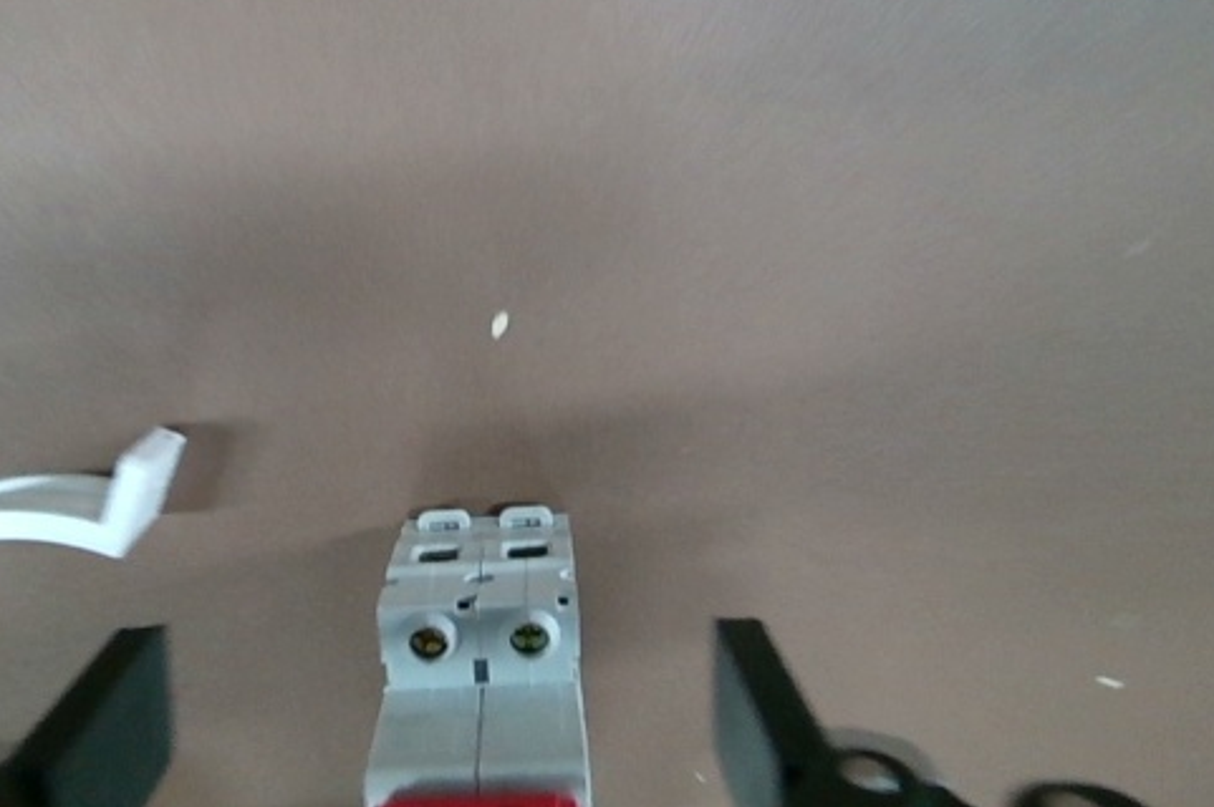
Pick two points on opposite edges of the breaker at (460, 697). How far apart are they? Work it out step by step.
Physical size ≈ 3.4 cm
Opposite edges: (384, 697), (584, 697)
Size in pixels = 584 − 384 = 200 px
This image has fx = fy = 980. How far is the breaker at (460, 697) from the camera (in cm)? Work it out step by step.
Depth = focal length × physical size / size in pixels = 980 × 3.4 / 200 = 16.7 cm
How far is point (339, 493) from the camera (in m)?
0.209
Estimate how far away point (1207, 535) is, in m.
0.207
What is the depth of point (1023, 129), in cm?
19.1
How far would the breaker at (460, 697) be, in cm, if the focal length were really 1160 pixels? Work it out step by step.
Depth = focal length × physical size / size in pixels = 1160 × 3.4 / 200 = 19.7 cm
